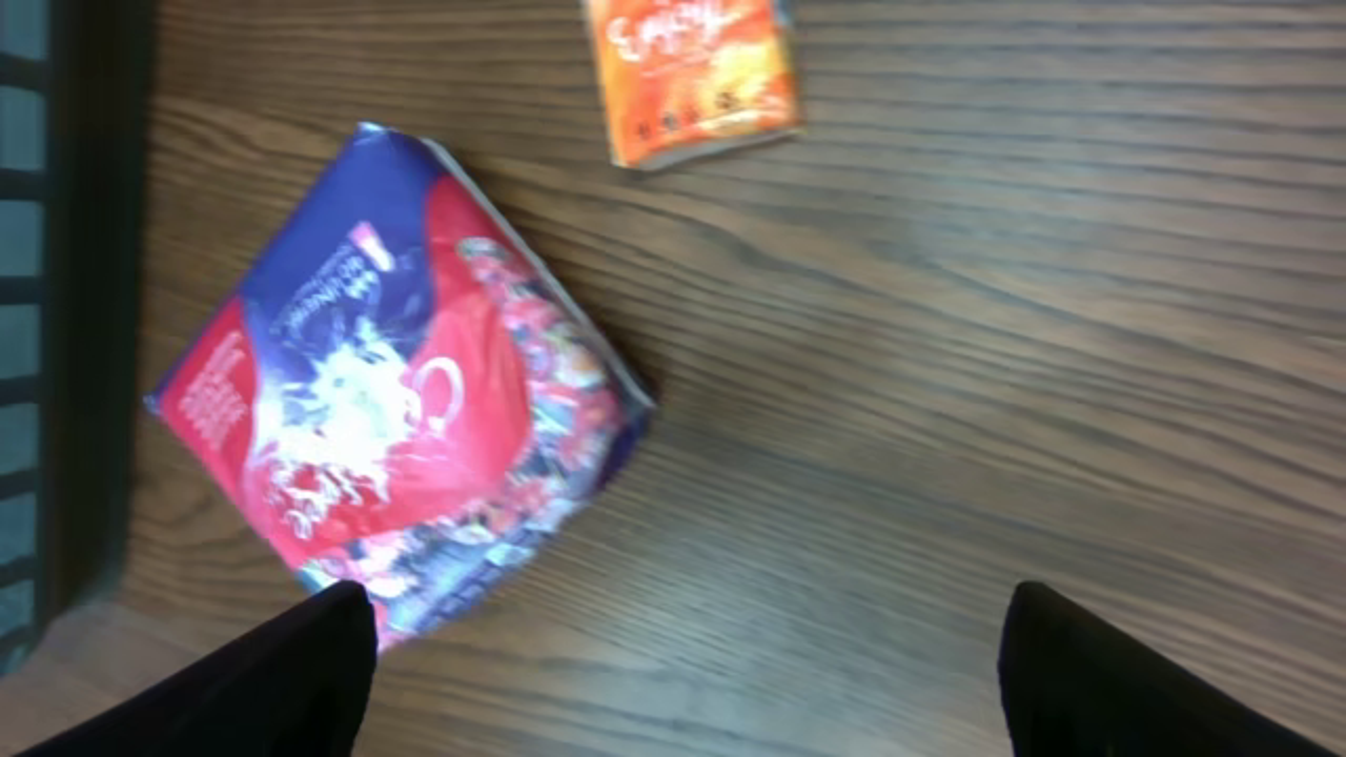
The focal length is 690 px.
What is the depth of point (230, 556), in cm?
30.2
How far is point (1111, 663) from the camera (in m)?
0.07
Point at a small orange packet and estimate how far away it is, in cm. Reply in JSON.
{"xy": [695, 53], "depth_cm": 18.8}
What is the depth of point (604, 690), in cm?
26.1
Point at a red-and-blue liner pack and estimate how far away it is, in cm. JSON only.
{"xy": [404, 402], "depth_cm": 19.4}
